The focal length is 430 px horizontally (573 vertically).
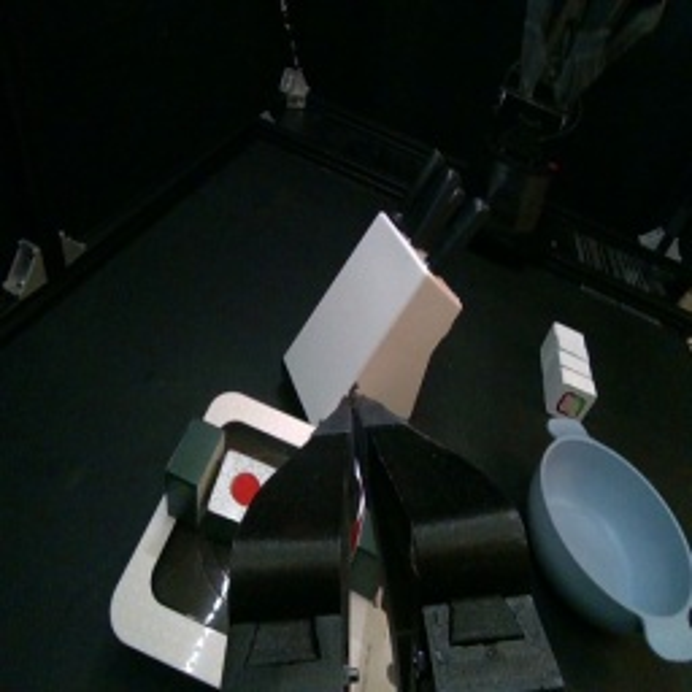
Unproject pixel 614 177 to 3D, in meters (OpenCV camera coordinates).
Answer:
(0.490, -0.237, 0.769)

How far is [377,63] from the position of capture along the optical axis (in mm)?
782

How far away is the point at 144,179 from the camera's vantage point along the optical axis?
495 mm

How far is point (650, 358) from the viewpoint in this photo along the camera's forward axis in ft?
1.87

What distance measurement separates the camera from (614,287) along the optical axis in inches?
25.63

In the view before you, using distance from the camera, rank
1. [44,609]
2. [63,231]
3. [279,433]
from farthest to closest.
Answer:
[63,231]
[279,433]
[44,609]

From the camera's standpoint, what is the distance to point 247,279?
0.46 meters

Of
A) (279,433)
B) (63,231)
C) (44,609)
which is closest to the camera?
(44,609)

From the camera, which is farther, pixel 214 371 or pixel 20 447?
pixel 214 371

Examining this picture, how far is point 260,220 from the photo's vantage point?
0.54 meters

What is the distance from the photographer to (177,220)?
1.624 feet

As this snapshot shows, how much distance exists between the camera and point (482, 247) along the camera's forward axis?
2.124 ft

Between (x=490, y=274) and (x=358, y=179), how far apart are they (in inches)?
9.02

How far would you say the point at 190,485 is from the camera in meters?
0.26

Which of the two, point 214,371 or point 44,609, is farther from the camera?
point 214,371

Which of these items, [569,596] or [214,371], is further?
[214,371]

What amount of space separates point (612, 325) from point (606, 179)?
0.958ft

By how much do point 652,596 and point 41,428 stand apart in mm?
472

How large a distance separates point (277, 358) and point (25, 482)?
20.4 centimetres

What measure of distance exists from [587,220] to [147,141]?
2.413 feet

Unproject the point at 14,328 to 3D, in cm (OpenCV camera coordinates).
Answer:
(-28.3, -1.3, 35.7)

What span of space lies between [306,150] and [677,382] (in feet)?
1.92

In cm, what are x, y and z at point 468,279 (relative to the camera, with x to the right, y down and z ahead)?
(16.7, -7.1, 58.1)
